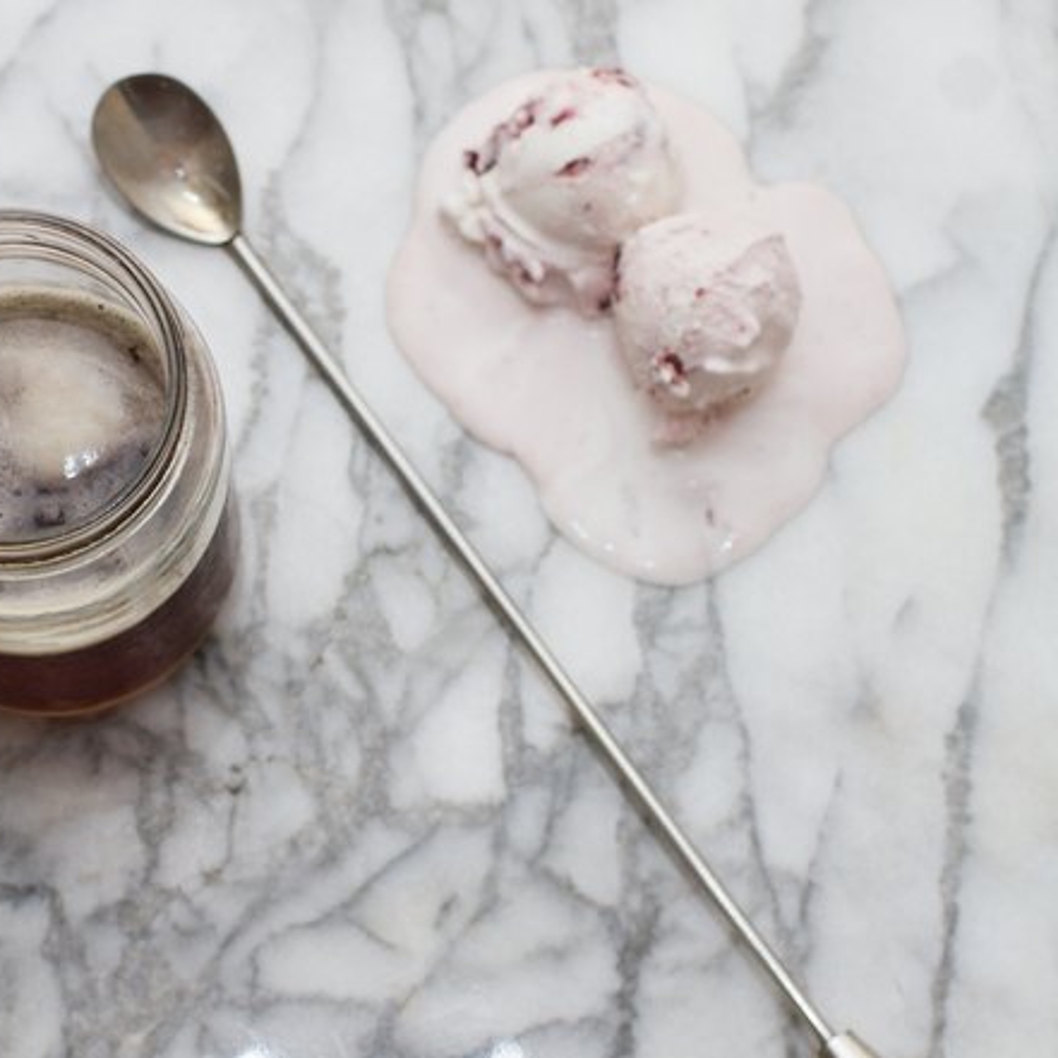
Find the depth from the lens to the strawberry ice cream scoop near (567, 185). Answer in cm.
68.4 centimetres
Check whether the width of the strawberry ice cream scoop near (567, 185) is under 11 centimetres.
yep
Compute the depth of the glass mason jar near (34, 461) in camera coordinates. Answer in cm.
62.5 centimetres
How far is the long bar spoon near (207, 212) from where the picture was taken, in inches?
27.7 inches
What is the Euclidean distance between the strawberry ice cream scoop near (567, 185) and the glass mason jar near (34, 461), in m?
0.144 metres
